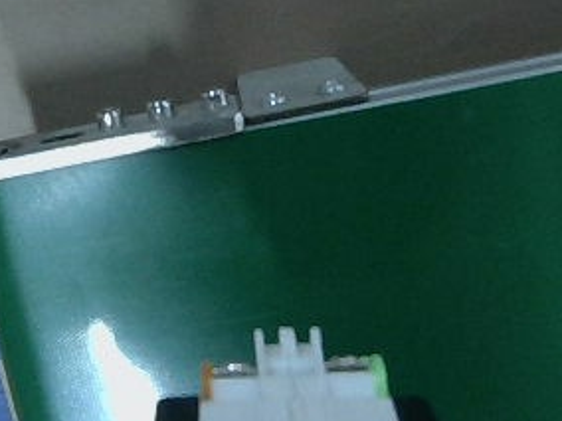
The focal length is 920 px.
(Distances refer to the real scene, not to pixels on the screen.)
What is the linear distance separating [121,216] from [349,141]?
2.51 inches

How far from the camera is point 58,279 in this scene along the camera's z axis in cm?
24.7

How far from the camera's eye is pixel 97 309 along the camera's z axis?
251 millimetres

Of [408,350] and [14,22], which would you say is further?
[14,22]

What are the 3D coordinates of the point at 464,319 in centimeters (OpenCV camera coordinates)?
(5.0, 2.9, 25.8)

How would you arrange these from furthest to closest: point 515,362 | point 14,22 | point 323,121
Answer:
point 14,22 > point 515,362 > point 323,121

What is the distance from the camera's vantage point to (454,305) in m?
0.257

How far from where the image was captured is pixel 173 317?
25.2cm

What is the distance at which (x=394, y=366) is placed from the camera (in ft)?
0.853

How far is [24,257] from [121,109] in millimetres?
78

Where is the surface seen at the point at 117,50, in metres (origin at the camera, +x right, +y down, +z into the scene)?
(-0.055, -0.054, 0.301)

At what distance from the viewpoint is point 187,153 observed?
9.46 inches

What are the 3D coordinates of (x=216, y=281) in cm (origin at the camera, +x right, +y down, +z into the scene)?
(-1.8, 1.9, 25.1)

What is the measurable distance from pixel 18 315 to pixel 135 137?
60 mm

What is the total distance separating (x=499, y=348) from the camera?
0.261 metres

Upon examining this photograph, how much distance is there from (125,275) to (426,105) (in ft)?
0.303

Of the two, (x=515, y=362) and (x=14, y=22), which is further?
(x=14, y=22)

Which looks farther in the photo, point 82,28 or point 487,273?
point 82,28

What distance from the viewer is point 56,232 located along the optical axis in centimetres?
24.4

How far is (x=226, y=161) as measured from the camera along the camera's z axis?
24.2 centimetres

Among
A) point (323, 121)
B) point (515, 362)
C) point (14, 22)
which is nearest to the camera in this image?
point (323, 121)

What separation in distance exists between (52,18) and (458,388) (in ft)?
0.561
